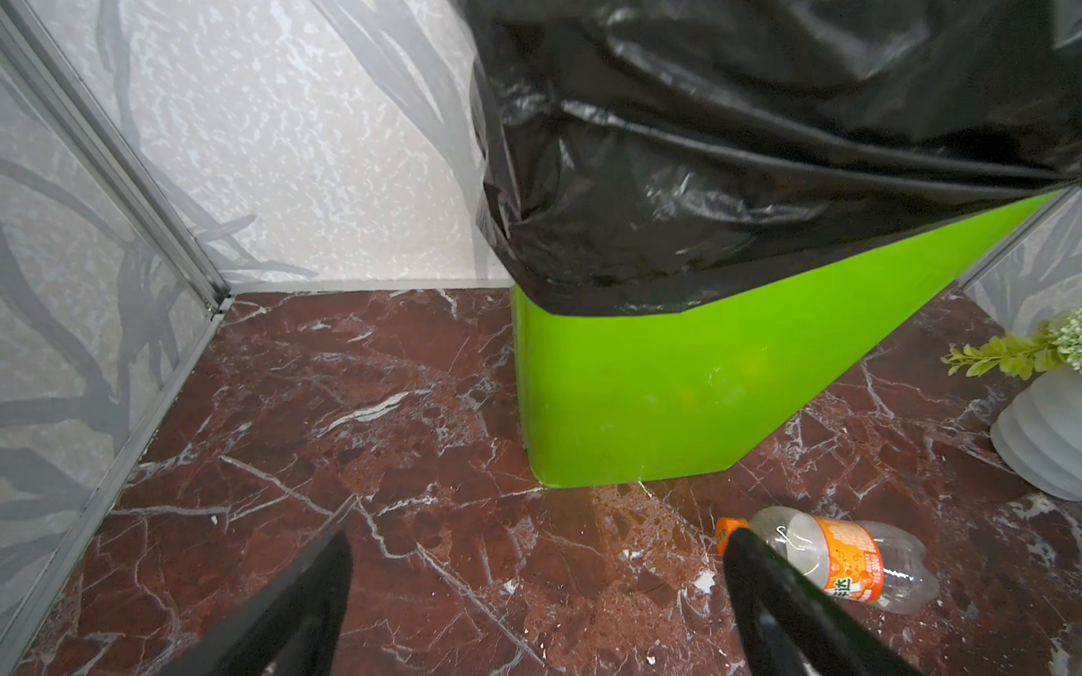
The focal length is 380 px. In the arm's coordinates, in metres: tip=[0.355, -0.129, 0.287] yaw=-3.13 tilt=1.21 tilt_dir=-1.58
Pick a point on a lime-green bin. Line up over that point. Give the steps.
Lime-green bin: at (651, 397)
Spot straight below the gripper: (514, 664)
Offset right in the image ≈ 0.087 m
Offset up in the image ≈ 0.123 m
Image right, in the arm's axes = (cos(yaw), sin(yaw)) = (cos(-3.13), sin(-3.13)) = (-1.000, -0.012)
Image up, in the arm's axes = (-sin(yaw), cos(yaw)) = (0.012, -1.000)
Move = offset right × image right + offset up × image up = 0.087 × (-1.000, -0.012) + 0.123 × (0.012, -1.000) = (-0.086, -0.124) m
Goal = tip + move = (0.355, -0.129) + (-0.086, -0.124) = (0.269, -0.253) m
Length of the move = √((-0.086)² + (-0.124)²) = 0.151 m
Already lined up (within 0.02 m)? 0.151 ≥ 0.02, so no
